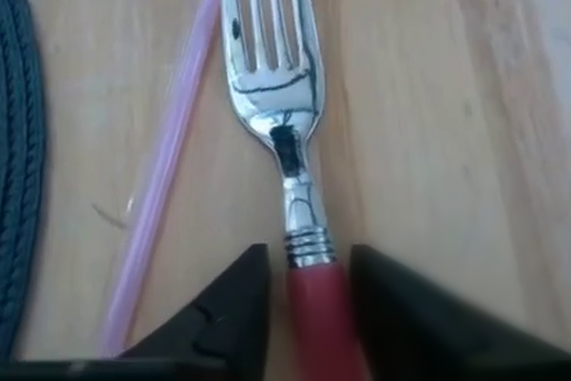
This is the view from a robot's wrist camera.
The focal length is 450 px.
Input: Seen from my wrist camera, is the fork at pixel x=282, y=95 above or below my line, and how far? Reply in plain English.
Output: Measured in the wrist cam image, the fork at pixel x=282, y=95's vertical distance from the end effector's aim line is 4.0 cm up.
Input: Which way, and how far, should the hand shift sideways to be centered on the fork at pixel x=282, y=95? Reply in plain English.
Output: The side-to-side move that centers the gripper on the fork at pixel x=282, y=95 is 0.6 cm left.
